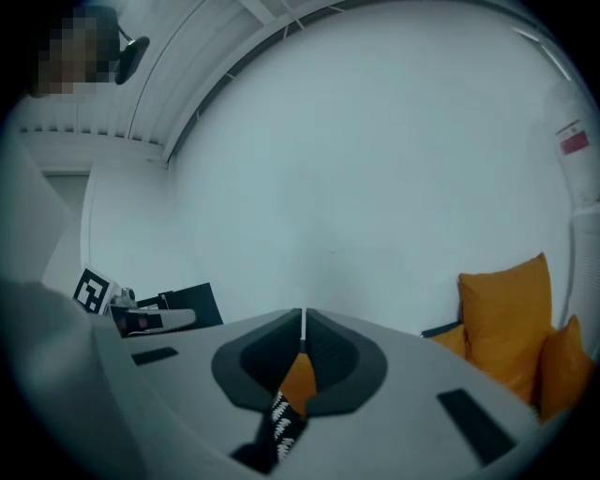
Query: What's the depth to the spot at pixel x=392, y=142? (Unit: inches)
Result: 14.0
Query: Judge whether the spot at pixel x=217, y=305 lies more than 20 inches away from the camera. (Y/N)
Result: Y
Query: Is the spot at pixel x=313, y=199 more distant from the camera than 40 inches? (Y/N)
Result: N
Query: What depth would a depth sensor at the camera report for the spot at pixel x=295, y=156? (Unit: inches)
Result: 20.4
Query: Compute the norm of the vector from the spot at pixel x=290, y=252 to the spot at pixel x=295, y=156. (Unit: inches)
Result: 15.4
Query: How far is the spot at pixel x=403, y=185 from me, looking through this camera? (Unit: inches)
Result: 14.2
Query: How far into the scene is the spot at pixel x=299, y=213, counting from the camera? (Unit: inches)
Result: 20.9
